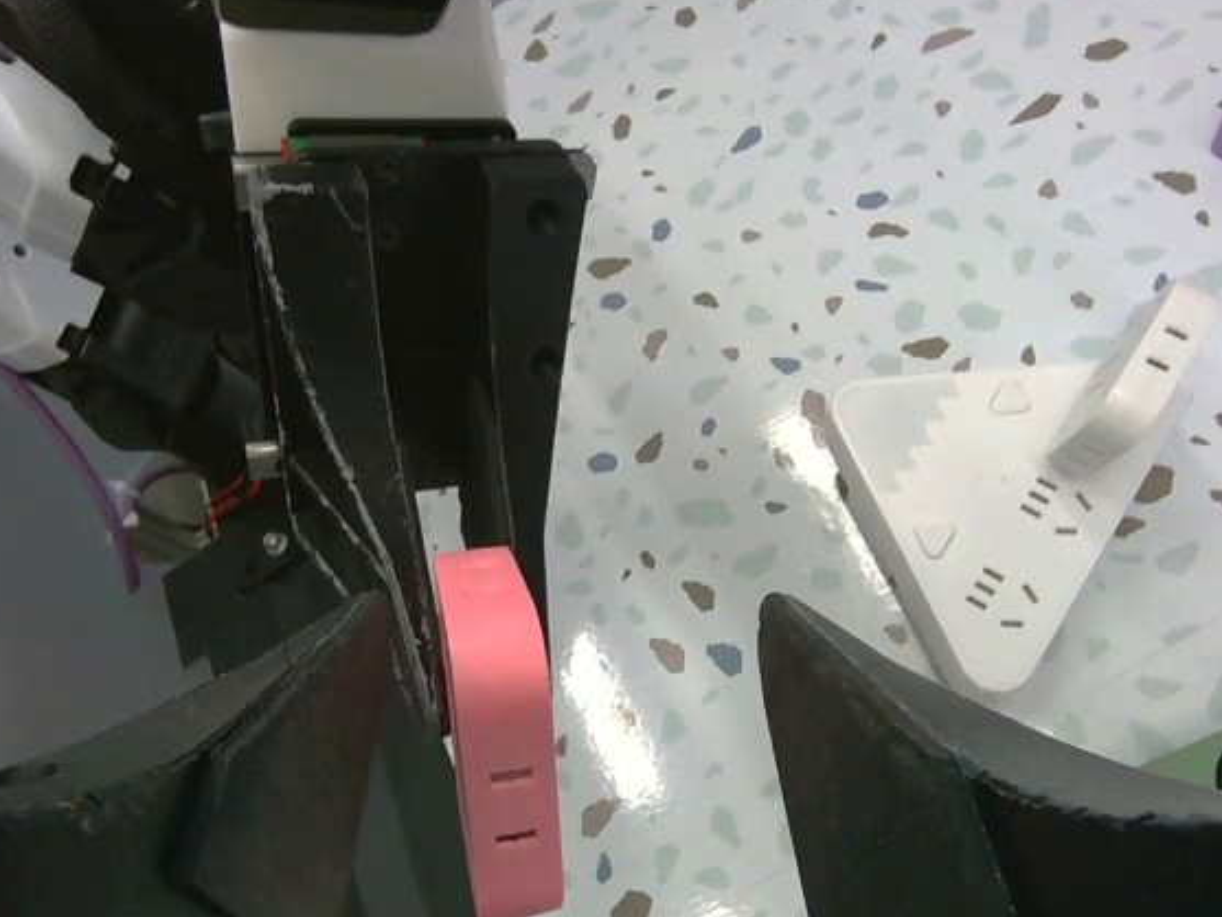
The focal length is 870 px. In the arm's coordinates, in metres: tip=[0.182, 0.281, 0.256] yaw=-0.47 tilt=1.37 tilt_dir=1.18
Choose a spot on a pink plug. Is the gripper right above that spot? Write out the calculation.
Pink plug: pixel (503, 740)
Where the gripper would land: (790, 808)
Gap right in the picture ≈ -0.012 m
Gap up in the picture ≈ -0.021 m, ignoring height (the point only appears above the landing spot because of the viewpoint)
Picture right, in the arm's axes = (cos(yaw), sin(yaw)) = (cos(-0.47), sin(-0.47)) = (0.892, -0.453)
Picture up, in the arm's axes = (-sin(yaw), cos(yaw)) = (0.453, 0.892)
Move = gap right · picture right + gap up · picture up = -0.012 · (0.892, -0.453) + (-0.021) · (0.453, 0.892) = (-0.020, -0.013) m
Target = tip + move = (0.182, 0.281) + (-0.020, -0.013) = (0.162, 0.268) m
Distance to move = √((-0.020)² + (-0.013)²) = 0.024 m
Lined up (within 0.02 m)? 0.024 ≥ 0.02, so no
